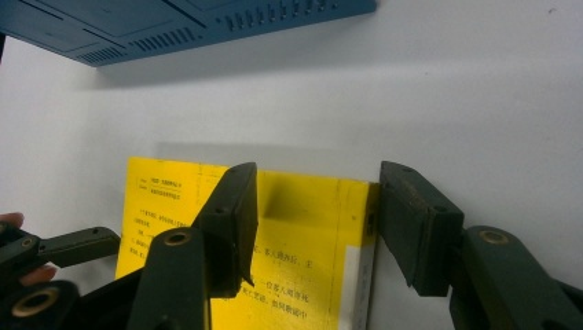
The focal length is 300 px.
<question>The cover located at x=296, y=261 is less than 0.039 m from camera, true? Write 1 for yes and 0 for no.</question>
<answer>0</answer>
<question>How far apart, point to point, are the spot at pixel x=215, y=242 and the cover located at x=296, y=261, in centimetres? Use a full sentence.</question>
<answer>Going straight from the spot at pixel x=215, y=242 to the cover located at x=296, y=261 covers 3.1 cm.</answer>
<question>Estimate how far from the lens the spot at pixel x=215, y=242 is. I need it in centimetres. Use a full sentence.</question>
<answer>The camera sees the spot at pixel x=215, y=242 at a depth of 6.9 cm.</answer>
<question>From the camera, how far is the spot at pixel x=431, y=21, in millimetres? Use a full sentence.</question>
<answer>From the viewpoint of this photo, the spot at pixel x=431, y=21 is 107 mm away.</answer>
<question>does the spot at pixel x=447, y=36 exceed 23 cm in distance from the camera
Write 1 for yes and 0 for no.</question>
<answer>0</answer>
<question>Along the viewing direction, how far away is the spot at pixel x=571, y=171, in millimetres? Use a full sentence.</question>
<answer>From where the picture was taken, the spot at pixel x=571, y=171 is about 82 mm away.</answer>
